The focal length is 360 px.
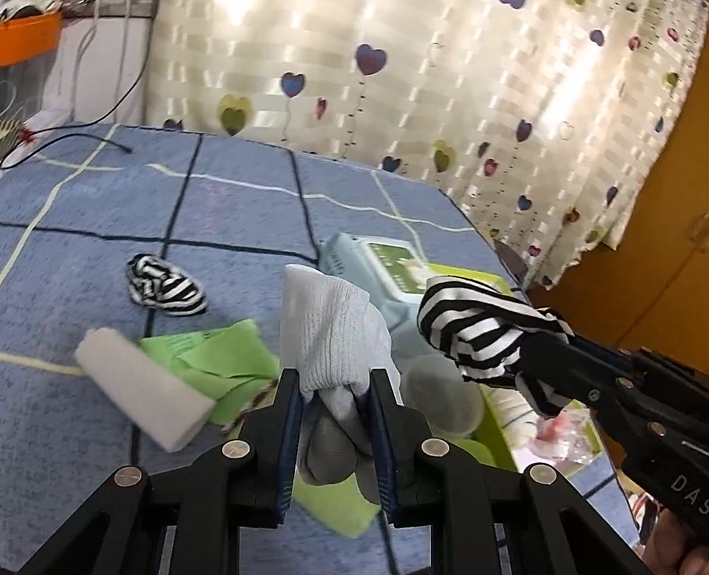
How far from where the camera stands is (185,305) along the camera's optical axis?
260 millimetres

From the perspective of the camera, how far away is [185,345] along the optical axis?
0.817ft

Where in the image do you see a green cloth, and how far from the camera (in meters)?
(211, 365), 0.239 meters

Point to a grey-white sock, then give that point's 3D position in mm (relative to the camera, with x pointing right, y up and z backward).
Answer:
(327, 330), at (-8, -13, -111)

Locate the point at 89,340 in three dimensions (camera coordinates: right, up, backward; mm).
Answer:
(-182, -36, -195)

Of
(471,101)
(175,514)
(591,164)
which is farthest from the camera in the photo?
(591,164)

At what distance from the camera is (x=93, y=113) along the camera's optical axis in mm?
515

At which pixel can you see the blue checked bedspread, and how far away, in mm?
(71, 248), 264 mm

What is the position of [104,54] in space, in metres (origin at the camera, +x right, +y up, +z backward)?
(-0.470, 0.454, -0.450)

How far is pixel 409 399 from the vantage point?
0.765 ft

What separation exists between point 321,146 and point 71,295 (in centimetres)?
57.6

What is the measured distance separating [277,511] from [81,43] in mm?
797

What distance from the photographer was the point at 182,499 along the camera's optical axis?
60 mm

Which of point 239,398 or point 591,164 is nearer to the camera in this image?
point 239,398

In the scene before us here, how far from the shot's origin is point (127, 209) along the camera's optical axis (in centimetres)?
33.5

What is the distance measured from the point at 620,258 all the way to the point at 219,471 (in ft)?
3.975

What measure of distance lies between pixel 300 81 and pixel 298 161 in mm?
145

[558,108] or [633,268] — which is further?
[633,268]

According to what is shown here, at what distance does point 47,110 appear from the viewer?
0.458 metres

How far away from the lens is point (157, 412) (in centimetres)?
18.7
